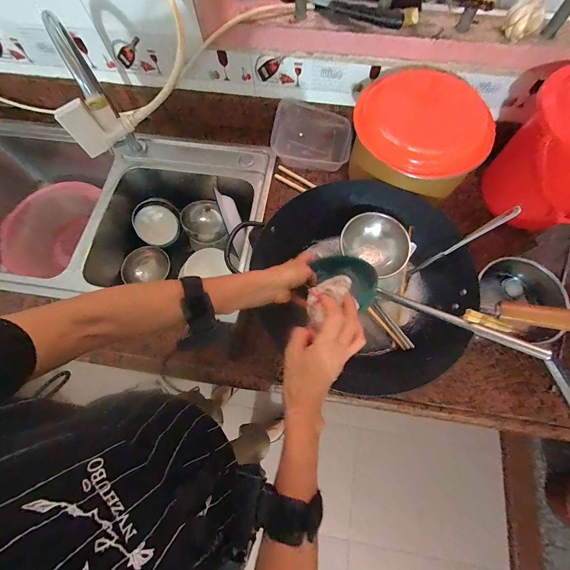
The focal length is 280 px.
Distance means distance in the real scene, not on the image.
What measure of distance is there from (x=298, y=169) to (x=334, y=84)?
173mm

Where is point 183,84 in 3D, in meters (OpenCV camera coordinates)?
(-0.218, -0.431, 0.607)

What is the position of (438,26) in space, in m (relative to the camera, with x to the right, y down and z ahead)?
(0.258, -0.435, 0.475)

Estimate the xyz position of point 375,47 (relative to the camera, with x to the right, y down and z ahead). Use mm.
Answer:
(160, -418, 498)

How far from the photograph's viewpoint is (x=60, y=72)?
0.639 metres

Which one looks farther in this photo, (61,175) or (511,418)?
(61,175)

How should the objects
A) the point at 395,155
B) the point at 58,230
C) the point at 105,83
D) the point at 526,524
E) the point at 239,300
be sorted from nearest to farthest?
the point at 239,300, the point at 395,155, the point at 105,83, the point at 58,230, the point at 526,524

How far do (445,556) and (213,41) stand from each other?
168.0 centimetres

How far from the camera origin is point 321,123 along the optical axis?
2.071 feet

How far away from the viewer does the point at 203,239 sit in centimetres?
71.1

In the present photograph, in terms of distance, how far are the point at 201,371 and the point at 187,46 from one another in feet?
2.000

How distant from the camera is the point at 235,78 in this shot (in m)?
0.588

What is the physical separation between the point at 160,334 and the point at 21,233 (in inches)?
24.08

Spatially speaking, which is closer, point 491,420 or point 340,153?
point 491,420

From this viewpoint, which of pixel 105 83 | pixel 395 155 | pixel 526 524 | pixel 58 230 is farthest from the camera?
pixel 526 524

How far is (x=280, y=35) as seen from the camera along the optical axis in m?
0.507

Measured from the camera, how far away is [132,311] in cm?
32.1

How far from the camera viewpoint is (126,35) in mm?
545

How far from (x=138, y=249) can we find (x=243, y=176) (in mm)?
329

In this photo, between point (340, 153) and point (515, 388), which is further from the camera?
point (340, 153)

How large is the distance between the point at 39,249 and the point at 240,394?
852mm

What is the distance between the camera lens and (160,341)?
51.8 centimetres

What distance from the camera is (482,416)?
19.09 inches
